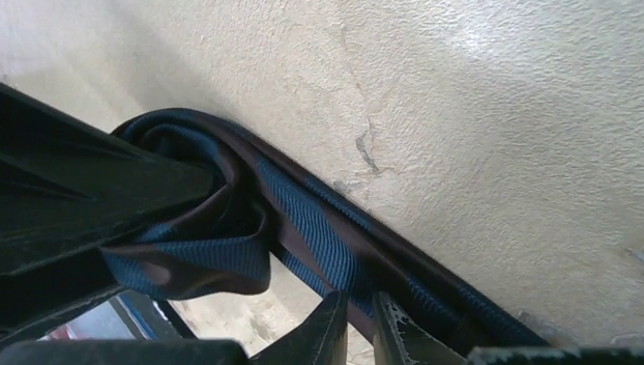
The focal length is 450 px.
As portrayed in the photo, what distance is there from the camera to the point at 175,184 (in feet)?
0.535

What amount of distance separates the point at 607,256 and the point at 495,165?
0.102 ft

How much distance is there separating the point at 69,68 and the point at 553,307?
295 mm

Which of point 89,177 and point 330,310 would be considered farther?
point 89,177

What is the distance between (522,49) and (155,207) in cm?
12.1

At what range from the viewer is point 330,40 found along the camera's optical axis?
0.405ft

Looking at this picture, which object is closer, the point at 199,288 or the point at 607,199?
the point at 607,199

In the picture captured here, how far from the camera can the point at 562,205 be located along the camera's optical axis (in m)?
0.094

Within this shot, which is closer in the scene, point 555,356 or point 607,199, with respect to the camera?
point 555,356

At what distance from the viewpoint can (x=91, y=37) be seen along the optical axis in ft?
0.799

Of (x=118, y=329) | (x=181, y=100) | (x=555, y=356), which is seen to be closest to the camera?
(x=555, y=356)

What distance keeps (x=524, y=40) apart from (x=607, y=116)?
22 mm

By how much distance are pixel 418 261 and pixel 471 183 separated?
33 millimetres

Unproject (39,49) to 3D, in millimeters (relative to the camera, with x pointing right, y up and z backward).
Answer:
(-187, 89, -316)

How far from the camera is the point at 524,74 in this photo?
3.48 inches

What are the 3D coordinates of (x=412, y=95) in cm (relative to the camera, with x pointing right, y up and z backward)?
(2.3, 2.2, -11.1)

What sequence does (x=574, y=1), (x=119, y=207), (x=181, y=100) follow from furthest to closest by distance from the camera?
(x=181, y=100) → (x=119, y=207) → (x=574, y=1)

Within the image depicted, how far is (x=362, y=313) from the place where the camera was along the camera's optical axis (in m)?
0.157

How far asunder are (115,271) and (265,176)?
58 millimetres

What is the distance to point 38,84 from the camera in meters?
0.354

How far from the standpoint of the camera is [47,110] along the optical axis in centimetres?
15.4

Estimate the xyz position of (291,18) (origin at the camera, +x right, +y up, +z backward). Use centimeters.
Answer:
(-0.9, 4.7, -13.1)

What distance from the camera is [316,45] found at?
0.421 feet
